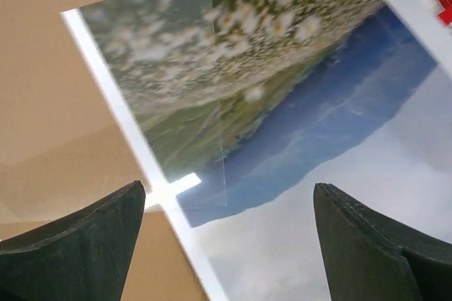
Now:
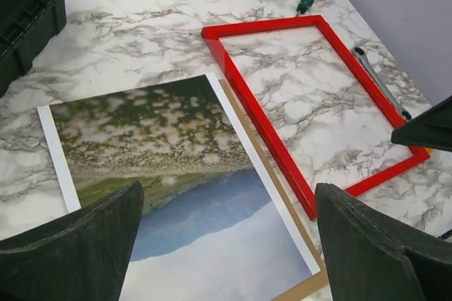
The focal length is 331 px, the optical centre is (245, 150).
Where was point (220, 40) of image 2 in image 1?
out of view
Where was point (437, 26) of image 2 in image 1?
out of view
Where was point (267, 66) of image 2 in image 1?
out of view
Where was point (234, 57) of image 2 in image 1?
out of view
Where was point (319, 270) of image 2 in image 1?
hidden
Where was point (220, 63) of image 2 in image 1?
out of view
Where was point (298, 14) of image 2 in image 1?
out of view
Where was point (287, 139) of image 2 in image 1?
hidden
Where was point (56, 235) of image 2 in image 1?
on the gripper
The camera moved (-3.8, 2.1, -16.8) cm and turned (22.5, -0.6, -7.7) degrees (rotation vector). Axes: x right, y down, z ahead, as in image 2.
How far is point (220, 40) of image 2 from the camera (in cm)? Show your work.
Match in image 1: out of view, so can't triangulate
Depth by eye: about 69.9 cm
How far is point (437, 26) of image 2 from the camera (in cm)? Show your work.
Match in image 1: out of view, so can't triangulate
Depth by eye: about 78.7 cm
